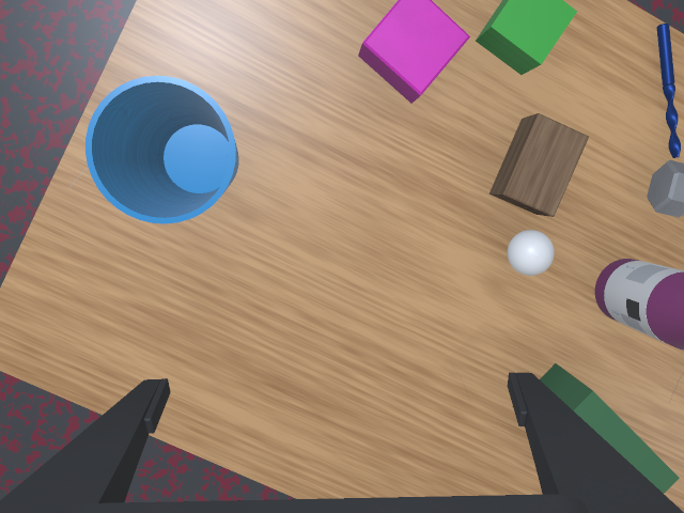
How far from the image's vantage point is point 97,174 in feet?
1.043

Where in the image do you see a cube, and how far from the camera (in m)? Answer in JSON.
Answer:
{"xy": [525, 31], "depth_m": 0.384}

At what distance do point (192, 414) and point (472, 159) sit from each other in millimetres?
256

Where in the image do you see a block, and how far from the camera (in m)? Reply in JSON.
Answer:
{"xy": [413, 46], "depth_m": 0.380}

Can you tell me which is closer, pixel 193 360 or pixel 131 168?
pixel 131 168

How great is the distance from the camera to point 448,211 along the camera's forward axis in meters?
0.433

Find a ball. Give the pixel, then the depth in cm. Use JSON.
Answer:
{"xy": [530, 252], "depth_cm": 40.8}

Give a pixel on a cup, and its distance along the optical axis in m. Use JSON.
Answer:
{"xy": [160, 150], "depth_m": 0.410}

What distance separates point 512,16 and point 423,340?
0.710ft

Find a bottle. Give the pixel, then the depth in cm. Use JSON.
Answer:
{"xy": [677, 307], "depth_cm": 34.9}

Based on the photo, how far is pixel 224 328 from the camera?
43.5 centimetres

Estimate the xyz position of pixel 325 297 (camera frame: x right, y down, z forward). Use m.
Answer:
(-0.011, 0.028, 0.436)

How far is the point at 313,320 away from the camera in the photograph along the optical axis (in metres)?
0.437

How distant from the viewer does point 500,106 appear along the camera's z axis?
426 millimetres

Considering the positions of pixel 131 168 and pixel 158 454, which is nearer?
pixel 131 168

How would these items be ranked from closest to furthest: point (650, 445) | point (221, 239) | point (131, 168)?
point (131, 168)
point (221, 239)
point (650, 445)

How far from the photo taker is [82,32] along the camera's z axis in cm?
41.1

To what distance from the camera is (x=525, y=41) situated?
1.260ft

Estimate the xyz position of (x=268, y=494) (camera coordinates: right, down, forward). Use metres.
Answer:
(-0.051, 0.165, 0.450)

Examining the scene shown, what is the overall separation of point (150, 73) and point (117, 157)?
95 mm

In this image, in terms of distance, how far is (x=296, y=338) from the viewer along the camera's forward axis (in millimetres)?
438

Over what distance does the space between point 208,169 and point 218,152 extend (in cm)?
1.3
